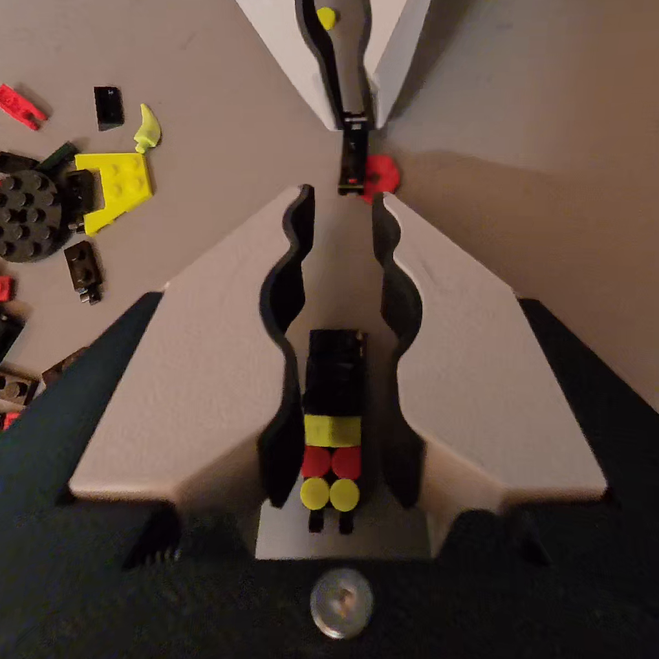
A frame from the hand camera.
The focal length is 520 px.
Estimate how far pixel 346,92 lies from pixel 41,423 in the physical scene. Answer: 13.9cm.
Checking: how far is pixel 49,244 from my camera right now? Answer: 17.6cm.
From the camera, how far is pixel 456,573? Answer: 5.7cm.
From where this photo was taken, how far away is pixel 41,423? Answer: 7.6cm.
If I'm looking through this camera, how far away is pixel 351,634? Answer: 5.7cm.
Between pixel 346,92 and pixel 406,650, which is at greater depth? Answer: Pixel 346,92.
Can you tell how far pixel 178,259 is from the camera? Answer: 17.4cm.
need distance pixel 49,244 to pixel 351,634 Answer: 16.5cm.
